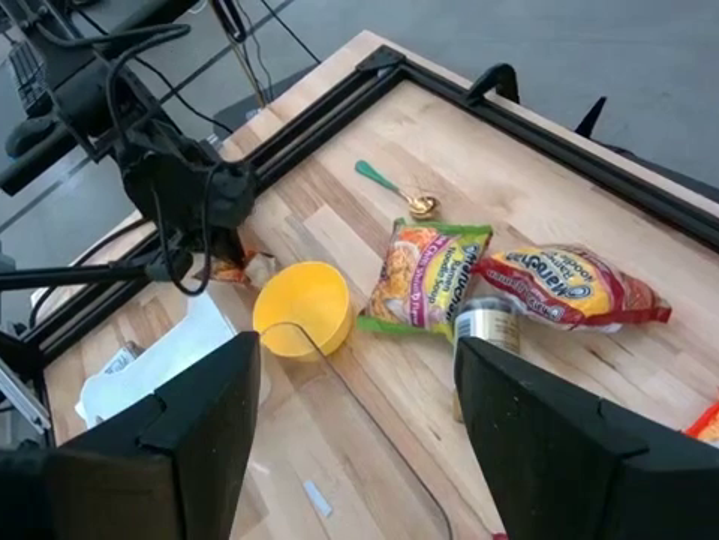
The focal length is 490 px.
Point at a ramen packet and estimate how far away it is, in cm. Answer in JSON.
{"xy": [436, 249], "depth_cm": 52.4}
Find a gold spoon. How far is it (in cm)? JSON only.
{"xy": [423, 204], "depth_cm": 60.1}
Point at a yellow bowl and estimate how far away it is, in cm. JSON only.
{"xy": [306, 297], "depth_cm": 58.1}
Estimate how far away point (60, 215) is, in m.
2.565
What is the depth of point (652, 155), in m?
1.472
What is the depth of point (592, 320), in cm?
39.8
